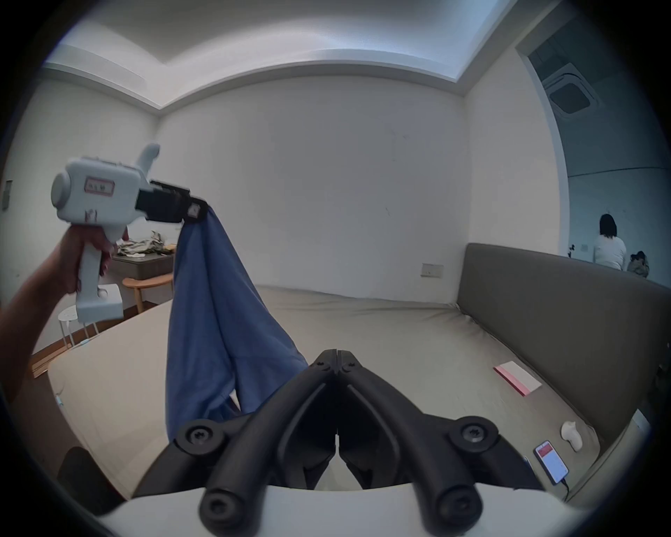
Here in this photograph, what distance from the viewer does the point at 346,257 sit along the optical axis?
4.641 ft

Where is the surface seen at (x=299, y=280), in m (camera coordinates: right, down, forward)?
(-0.267, 0.083, 1.466)

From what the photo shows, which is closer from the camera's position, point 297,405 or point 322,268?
point 297,405

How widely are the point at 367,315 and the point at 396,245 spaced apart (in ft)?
1.850

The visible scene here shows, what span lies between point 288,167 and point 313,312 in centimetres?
104.2

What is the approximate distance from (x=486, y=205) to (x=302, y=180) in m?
1.329

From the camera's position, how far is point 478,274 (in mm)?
1113

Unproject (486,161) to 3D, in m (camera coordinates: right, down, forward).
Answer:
(1.081, -0.767, 1.007)

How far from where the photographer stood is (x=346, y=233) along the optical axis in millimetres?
1385

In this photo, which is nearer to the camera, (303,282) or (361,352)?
(361,352)

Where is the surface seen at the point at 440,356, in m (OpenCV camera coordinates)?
(0.456, 0.378, 0.735)

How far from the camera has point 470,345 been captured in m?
0.793

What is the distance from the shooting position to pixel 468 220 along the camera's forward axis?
4.262 feet

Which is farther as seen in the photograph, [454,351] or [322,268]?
[322,268]

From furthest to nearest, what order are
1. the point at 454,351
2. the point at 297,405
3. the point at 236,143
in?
1. the point at 236,143
2. the point at 454,351
3. the point at 297,405

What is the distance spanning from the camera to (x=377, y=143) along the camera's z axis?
125.5 cm

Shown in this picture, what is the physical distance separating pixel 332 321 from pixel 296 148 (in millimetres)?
1239

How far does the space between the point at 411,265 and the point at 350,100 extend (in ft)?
4.537

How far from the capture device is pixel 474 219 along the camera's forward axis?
1244 millimetres

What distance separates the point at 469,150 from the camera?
1197mm

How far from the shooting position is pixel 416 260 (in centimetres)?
138.5

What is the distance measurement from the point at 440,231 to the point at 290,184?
116.2 centimetres

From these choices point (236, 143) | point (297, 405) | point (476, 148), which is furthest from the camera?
point (236, 143)
